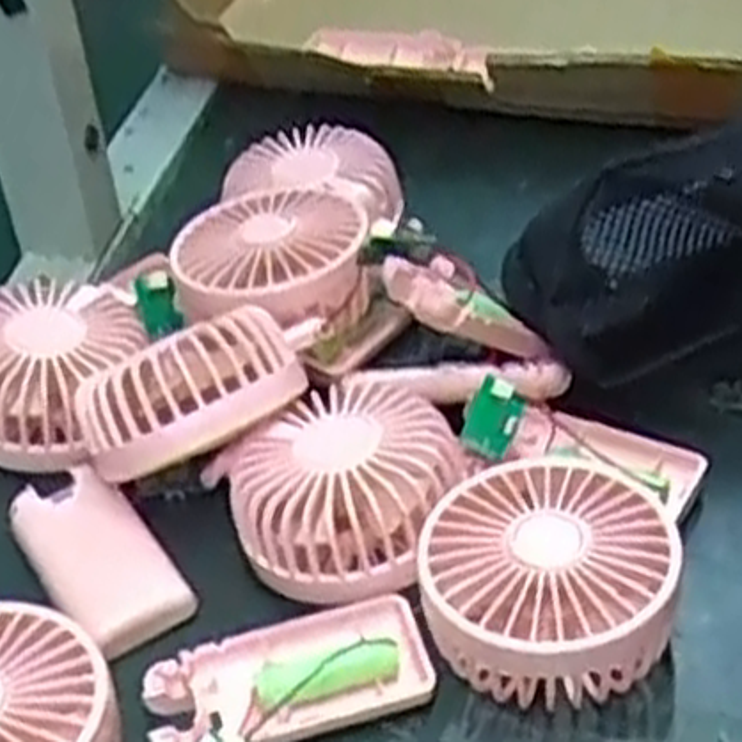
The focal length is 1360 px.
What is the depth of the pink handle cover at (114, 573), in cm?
51.0
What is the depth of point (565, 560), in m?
0.46
